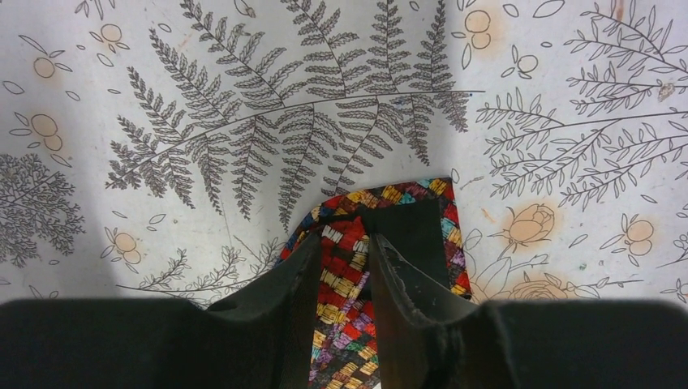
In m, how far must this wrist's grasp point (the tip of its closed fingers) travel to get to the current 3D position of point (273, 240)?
0.033

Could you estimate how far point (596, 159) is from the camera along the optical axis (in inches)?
5.40

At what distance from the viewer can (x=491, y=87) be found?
13.2cm

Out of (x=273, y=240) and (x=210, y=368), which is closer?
(x=210, y=368)

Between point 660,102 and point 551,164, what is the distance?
43 millimetres

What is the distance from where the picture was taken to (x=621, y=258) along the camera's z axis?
0.149m

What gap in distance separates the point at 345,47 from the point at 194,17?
0.192 feet

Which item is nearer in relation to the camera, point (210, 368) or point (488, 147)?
point (210, 368)

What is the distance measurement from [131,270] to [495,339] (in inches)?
7.14

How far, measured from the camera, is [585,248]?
149mm

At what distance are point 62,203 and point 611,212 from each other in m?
0.241

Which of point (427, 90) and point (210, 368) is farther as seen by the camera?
point (427, 90)

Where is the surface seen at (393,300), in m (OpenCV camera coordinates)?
(0.010, 0.023, 0.079)

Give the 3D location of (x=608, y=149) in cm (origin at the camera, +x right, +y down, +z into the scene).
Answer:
(10.2, -1.9, 13.6)

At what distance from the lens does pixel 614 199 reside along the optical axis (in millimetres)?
141

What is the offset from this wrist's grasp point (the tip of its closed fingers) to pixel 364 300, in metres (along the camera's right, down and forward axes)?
(0.008, 0.026, 0.005)

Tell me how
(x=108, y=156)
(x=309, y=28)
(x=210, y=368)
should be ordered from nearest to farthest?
1. (x=210, y=368)
2. (x=309, y=28)
3. (x=108, y=156)

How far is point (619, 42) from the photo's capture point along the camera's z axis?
0.124 meters

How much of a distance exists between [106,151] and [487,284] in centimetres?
17.7

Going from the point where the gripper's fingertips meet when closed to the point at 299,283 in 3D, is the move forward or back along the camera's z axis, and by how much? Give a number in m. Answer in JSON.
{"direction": "back", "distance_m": 0.059}

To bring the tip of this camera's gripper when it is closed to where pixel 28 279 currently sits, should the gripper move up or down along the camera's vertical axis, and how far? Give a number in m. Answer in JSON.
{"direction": "down", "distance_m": 0.023}

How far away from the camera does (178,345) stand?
1.31 inches

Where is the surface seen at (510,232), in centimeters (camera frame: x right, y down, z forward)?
(7.0, 1.5, 14.9)

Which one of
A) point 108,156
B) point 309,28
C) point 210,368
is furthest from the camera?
point 108,156

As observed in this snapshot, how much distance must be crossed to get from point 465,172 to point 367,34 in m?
0.066

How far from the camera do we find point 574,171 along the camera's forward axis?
0.457ft

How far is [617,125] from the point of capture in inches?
5.23
